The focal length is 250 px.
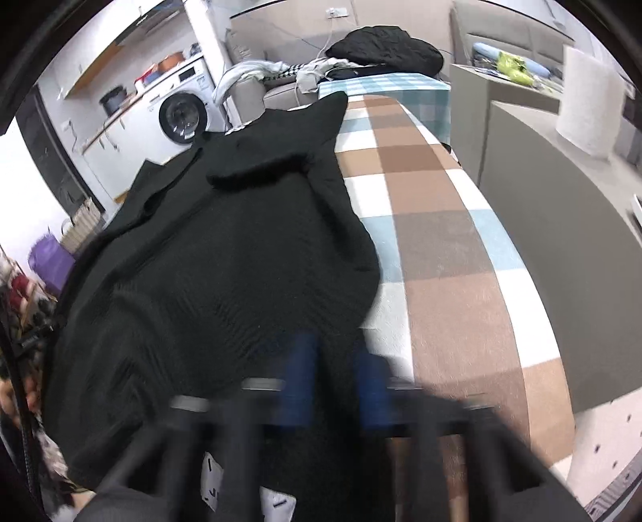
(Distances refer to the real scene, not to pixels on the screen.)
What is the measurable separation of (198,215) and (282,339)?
0.206m

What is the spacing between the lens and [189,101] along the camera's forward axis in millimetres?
1422

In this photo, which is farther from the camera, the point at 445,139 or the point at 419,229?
the point at 445,139

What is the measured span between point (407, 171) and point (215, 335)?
251mm

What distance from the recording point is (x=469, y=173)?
749 millimetres

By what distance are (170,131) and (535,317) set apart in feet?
8.359

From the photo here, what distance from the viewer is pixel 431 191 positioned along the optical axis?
22.1cm

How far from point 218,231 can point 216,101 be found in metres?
1.848

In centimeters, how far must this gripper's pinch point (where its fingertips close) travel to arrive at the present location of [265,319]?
5.9

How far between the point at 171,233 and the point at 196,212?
41mm

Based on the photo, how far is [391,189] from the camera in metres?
0.234

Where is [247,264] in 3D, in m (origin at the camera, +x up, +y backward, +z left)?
(0.009, -0.200, 0.069)

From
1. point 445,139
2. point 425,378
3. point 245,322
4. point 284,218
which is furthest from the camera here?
point 445,139

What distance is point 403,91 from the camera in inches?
33.25

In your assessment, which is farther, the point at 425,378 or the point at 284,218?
the point at 284,218

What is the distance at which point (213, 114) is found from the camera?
156.9cm

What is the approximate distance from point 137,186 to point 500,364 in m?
0.665

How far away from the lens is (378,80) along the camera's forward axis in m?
1.042

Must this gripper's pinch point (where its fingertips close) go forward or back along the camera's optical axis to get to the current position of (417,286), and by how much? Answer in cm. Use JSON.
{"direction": "forward", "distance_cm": 3.6}

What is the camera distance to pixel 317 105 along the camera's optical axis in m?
0.376

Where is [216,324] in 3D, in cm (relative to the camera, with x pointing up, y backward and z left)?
(-3.7, -17.0, 8.6)

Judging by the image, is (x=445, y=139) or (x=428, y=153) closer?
(x=428, y=153)

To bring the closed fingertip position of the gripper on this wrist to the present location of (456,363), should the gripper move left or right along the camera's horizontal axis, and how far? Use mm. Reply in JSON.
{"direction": "right", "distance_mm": 77}

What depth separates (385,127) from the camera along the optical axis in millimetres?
338

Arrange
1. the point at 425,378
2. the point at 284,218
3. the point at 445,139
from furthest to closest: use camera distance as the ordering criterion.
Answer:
1. the point at 445,139
2. the point at 284,218
3. the point at 425,378

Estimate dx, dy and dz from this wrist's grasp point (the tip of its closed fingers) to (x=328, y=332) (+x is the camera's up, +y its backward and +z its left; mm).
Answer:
(1, -22, 2)

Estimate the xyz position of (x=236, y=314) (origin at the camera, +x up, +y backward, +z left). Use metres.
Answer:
(-0.029, -0.172, 0.069)
